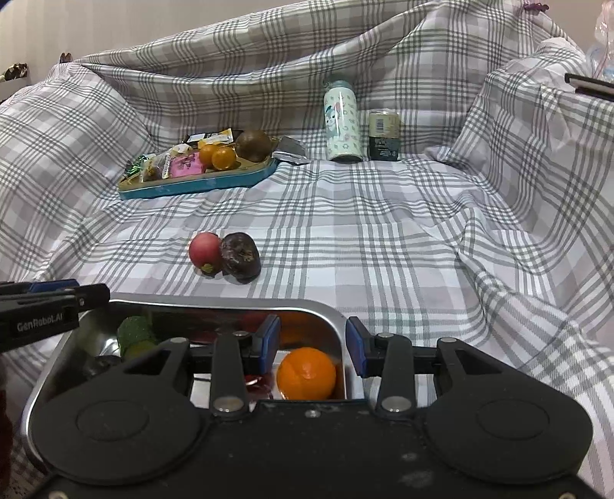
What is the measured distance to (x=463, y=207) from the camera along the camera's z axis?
1.024ft

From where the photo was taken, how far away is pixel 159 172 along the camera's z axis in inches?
16.58

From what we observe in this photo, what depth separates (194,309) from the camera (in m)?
0.215

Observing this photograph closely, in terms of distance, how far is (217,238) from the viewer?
0.267 meters

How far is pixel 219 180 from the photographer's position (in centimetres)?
41.8

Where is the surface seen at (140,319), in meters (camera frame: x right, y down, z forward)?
(-0.146, 0.056, 0.205)

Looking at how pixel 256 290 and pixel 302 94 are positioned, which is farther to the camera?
pixel 302 94

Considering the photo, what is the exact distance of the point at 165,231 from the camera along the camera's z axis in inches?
13.24

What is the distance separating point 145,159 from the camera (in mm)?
457

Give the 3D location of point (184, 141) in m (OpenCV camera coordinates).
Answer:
(-0.296, -0.254, 0.567)

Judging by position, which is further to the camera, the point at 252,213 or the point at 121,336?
the point at 252,213

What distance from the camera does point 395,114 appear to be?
18.36 inches

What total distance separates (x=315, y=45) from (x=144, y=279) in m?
0.529

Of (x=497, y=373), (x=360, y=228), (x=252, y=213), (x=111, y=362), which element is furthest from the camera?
(x=252, y=213)

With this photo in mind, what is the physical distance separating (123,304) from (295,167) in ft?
1.095

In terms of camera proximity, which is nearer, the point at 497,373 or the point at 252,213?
the point at 497,373

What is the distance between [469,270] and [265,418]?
8.97 inches

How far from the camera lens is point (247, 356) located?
0.093m

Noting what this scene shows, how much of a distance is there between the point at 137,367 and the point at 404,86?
1.886 feet

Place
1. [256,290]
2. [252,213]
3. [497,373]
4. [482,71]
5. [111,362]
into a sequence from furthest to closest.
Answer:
[482,71] → [252,213] → [256,290] → [111,362] → [497,373]

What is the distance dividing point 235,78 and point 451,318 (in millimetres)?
559

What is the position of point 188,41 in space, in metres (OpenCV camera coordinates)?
(-0.258, -0.434, 0.427)

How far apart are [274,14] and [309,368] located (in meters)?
0.591
